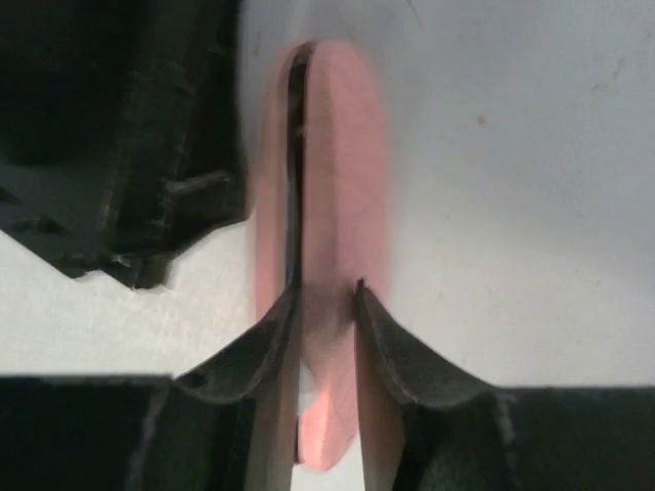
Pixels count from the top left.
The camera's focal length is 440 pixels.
**How far away from the viewer does the spot at (642, 45) sit?**
0.200 m

**depth from camera for the spot at (329, 183)**
0.133 m

**closest to cam between the spot at (107, 78) and the spot at (433, 125)?**
The spot at (107, 78)

**What's the camera's distance to the spot at (535, 244)?**
0.223 m

**Determine the distance from the spot at (329, 183) to the spot at (433, 125).**
0.090 m

**How long would a straight line from the spot at (535, 244) to the spot at (446, 221) be?**
0.050 m

